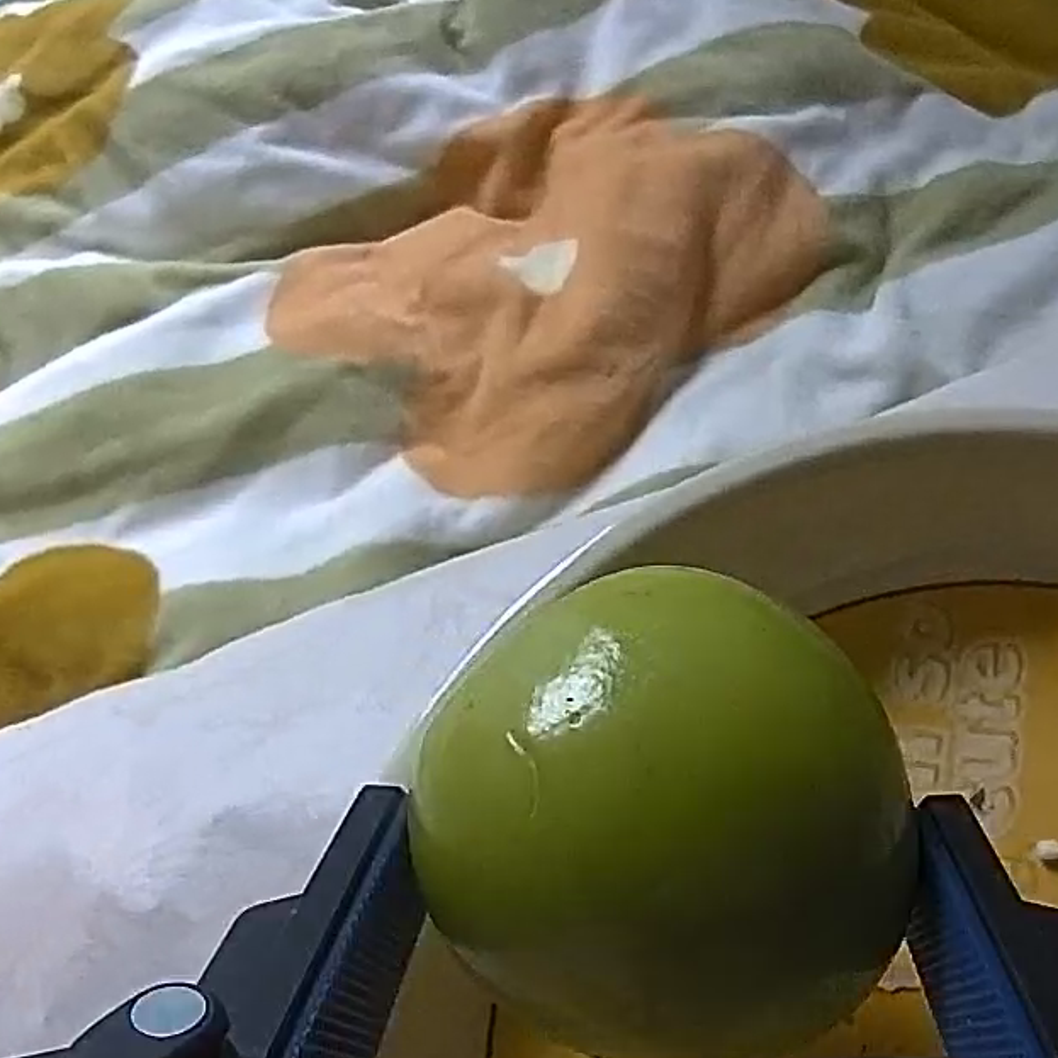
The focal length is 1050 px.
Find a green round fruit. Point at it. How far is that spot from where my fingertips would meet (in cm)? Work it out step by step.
Where the fingertips would meet: pixel (662, 818), depth ~ 13.1 cm
Green round fruit: pixel (656, 807), depth ~ 9.0 cm
Forward = object depth - fingertip depth = 9.0 - 13.1 = -4.1 cm
Right of the fingertips ~ 0.0 cm
Down from the fingertips ~ -1.2 cm
Straight-line distance = sqrt(forward**2 + right**2 + down**2) = sqrt((-4.1)**2 + 0.0**2 + (-1.2)**2) = 4.3 cm
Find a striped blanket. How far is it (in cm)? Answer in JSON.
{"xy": [629, 131], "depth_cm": 53.4}
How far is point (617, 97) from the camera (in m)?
0.552
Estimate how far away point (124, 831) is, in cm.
17.7
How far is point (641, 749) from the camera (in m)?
0.092
